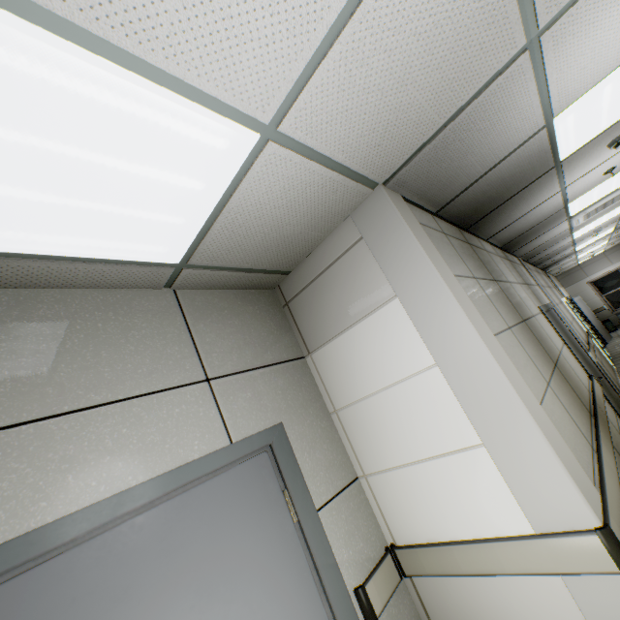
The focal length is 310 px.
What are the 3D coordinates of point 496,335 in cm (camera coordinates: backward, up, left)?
(-212, -18, -127)

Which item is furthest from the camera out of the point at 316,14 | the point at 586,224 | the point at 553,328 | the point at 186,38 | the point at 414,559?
the point at 586,224

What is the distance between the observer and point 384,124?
5.31ft

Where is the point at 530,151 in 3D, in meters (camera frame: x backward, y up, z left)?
(-2.57, 1.31, -1.82)

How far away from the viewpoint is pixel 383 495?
221 centimetres

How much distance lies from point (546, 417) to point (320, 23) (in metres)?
2.18

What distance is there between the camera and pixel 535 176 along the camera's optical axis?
3.08 meters

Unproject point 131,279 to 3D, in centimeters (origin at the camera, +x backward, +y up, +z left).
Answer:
(-187, 18, 108)

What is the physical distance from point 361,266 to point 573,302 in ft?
46.7

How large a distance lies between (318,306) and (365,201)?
0.87 meters

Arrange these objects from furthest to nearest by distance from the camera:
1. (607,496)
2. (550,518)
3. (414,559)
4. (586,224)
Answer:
1. (586,224)
2. (414,559)
3. (607,496)
4. (550,518)

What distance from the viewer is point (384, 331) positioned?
2146 millimetres

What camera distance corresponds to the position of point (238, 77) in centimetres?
112

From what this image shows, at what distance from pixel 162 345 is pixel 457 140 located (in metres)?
2.28

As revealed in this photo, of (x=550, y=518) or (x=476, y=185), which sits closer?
(x=550, y=518)

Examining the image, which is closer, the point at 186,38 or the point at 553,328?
the point at 186,38

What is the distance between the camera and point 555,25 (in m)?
1.52

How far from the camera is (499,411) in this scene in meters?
1.68

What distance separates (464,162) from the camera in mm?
2281

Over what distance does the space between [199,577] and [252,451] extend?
61 cm

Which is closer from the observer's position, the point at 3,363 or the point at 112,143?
the point at 112,143

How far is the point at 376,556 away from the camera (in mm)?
2088

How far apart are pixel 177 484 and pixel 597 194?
6.45m
